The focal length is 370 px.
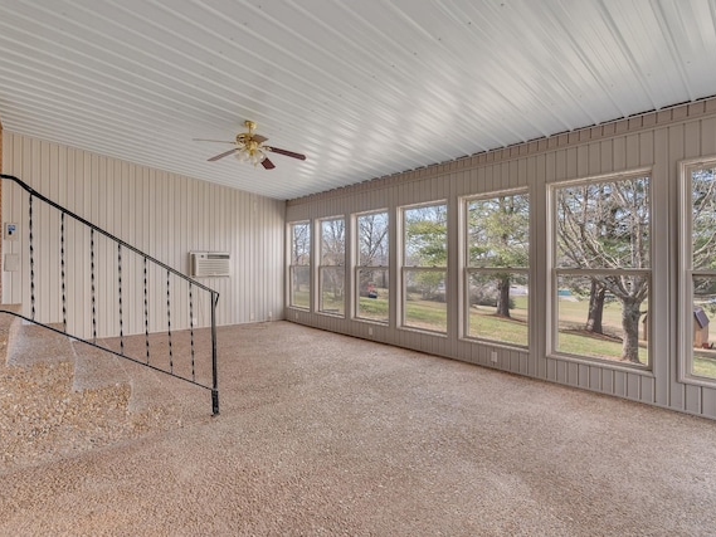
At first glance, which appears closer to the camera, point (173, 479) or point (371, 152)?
point (173, 479)

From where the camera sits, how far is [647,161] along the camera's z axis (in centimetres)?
340

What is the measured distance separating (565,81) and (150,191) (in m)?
6.14

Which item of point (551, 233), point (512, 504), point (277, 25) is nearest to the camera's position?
point (512, 504)

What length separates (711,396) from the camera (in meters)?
3.08

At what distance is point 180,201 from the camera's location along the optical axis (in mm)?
6639

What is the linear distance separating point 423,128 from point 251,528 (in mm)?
3693

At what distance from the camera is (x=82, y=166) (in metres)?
5.65

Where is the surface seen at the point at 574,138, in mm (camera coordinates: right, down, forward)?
(2248, -1345, 3850)

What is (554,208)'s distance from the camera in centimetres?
410

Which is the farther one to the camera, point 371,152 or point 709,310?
point 371,152

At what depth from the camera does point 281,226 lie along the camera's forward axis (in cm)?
812

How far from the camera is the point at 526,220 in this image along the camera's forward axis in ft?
14.2

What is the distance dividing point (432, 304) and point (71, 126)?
521cm

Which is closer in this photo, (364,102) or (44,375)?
(44,375)

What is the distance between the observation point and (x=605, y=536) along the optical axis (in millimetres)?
1782

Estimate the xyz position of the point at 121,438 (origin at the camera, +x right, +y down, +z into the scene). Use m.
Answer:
(-1.62, 1.17, 2.57)

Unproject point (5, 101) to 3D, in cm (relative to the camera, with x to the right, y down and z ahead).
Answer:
(-377, -179, 401)

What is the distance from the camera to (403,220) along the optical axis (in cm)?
587

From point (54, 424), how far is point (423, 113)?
3.75 meters

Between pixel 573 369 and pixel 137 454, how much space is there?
3.98 metres

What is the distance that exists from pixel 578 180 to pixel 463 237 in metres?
1.49

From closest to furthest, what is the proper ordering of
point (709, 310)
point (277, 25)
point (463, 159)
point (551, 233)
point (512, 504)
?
point (512, 504) < point (277, 25) < point (709, 310) < point (551, 233) < point (463, 159)
